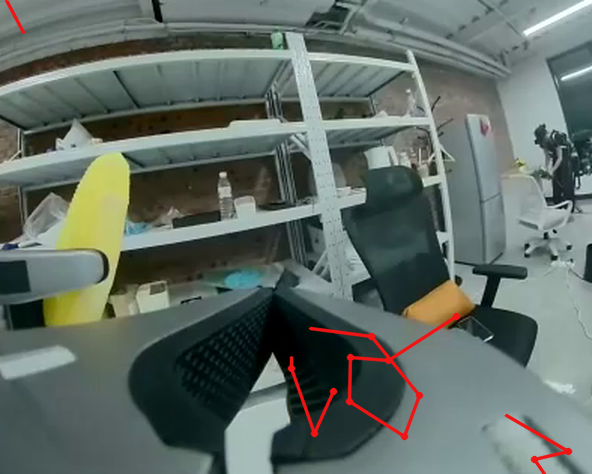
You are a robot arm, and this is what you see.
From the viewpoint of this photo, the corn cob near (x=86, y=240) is 13 centimetres away.
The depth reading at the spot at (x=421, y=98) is 132 centimetres.
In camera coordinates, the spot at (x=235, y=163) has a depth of 154 centimetres.
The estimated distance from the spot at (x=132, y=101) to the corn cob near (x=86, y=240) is 151 centimetres.
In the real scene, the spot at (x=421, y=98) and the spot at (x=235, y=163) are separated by 144 centimetres, point to point.
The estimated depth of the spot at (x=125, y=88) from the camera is 89 centimetres.
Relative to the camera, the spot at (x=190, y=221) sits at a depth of 95 centimetres.
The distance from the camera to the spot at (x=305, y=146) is 118 centimetres.
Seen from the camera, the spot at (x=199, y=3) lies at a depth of 96 centimetres.
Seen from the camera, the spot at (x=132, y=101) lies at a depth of 104 centimetres.
